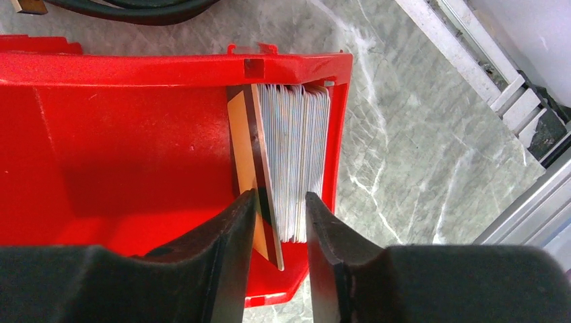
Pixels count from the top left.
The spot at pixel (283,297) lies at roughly 5.9 inches from the camera.
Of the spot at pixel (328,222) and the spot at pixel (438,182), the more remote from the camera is the spot at pixel (438,182).
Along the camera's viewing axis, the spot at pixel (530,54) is 9.2 inches out.
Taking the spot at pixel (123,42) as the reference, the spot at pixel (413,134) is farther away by 2.4 inches.
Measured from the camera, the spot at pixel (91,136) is 6.5 inches away.
